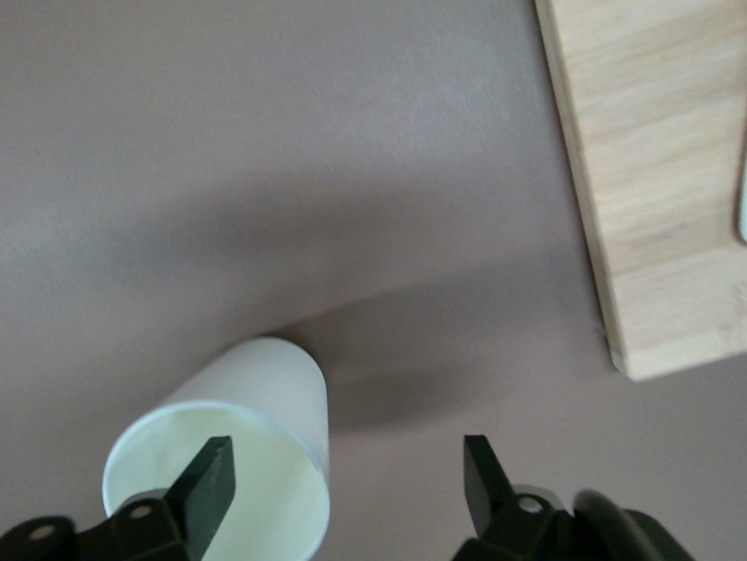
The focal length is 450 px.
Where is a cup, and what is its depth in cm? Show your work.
Pixel: (260, 396)
Edges: (112, 449), (327, 449)
Apparent span = 327 - 112 = 215 px
Actual span ≈ 7.0 cm
Distance = focal length * actual span / apparent span = 450 * 7.0 / 215 = 14.7 cm
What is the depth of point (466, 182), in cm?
20.4
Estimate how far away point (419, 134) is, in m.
0.199
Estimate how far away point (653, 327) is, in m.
0.204
